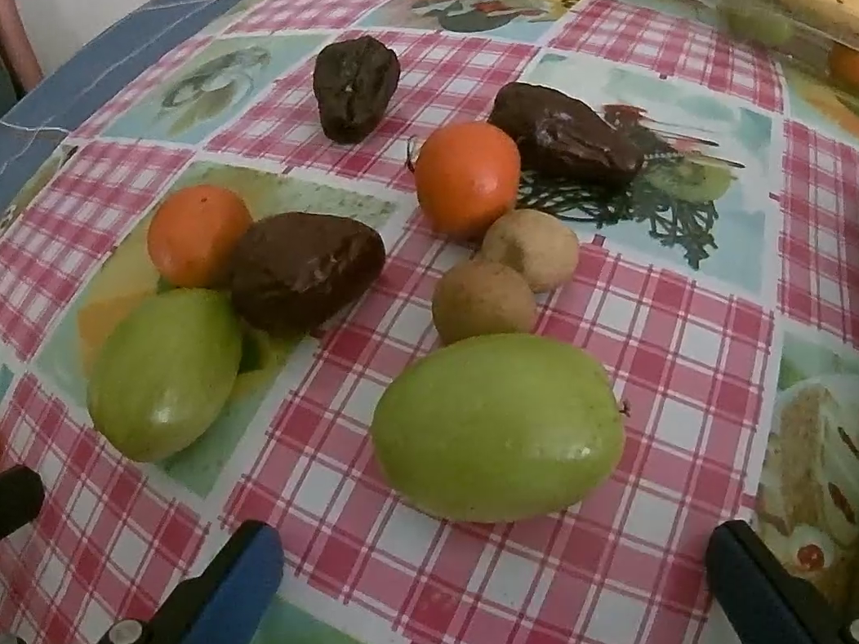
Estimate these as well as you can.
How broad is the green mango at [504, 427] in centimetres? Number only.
4.8
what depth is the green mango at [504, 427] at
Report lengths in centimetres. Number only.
8.9
